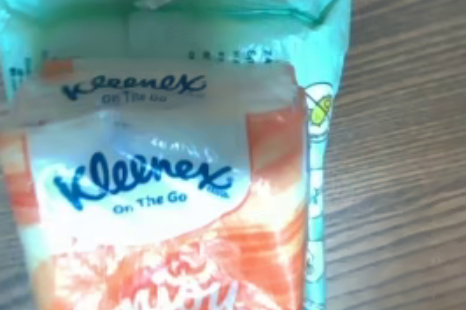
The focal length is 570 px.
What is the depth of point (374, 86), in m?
0.24
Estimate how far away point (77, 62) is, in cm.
10.9
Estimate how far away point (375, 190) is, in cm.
26.1
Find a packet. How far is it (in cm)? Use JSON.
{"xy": [149, 147], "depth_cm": 9.6}
